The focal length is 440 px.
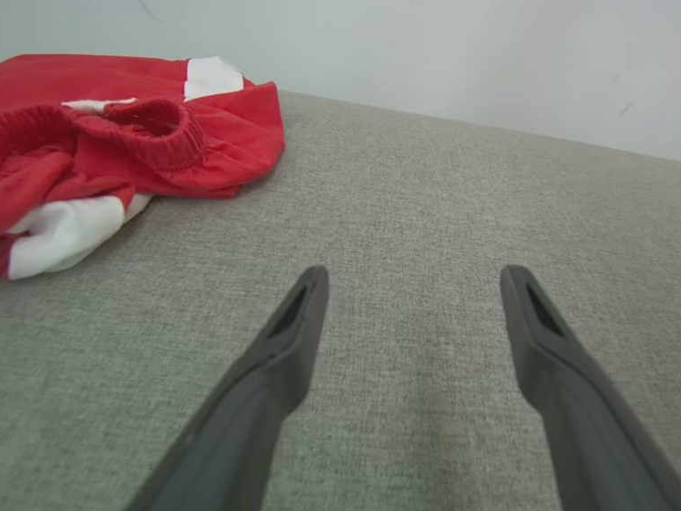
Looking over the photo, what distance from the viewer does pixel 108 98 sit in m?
0.230

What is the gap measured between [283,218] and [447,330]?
87mm

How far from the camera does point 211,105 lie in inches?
9.40

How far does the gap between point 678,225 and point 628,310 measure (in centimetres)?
10.2

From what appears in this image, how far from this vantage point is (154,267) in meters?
0.172

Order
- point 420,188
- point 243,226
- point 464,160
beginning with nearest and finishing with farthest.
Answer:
point 243,226
point 420,188
point 464,160

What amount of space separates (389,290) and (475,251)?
0.048 m

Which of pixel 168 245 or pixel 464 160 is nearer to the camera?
pixel 168 245

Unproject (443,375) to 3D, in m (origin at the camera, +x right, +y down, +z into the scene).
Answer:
(0.033, 0.039, 0.142)

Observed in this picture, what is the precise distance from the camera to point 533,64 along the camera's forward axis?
0.453m

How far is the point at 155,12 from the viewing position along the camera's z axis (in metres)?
0.474

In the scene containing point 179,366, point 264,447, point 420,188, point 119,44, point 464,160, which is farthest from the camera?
point 119,44

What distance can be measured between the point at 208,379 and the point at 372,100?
427mm

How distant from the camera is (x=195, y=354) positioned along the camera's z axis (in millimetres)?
144

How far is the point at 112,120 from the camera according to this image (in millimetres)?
192

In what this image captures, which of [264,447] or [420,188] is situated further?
[420,188]

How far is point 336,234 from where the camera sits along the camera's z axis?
192 millimetres

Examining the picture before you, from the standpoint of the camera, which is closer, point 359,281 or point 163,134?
point 359,281

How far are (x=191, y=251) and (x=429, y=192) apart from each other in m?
0.117

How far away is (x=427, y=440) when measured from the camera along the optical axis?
0.126 metres

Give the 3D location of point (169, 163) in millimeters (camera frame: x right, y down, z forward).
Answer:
(-67, -37, 182)

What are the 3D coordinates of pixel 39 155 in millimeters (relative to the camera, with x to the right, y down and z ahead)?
(-114, -38, 178)

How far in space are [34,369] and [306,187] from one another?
12.6 cm
